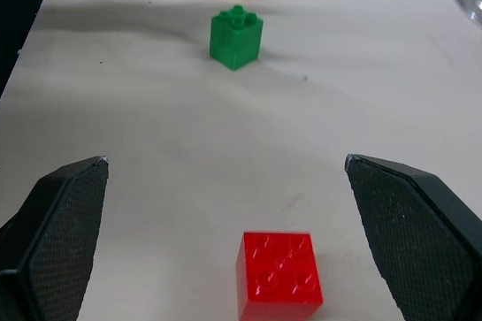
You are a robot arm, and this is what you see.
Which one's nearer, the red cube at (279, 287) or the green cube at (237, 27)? The red cube, by the look of it.
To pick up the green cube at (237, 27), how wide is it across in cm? Around 4.2 cm across.
